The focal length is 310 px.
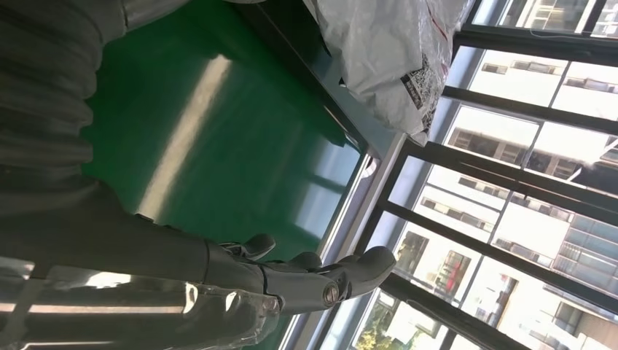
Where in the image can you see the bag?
[386,44]

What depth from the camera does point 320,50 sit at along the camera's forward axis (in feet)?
1.33
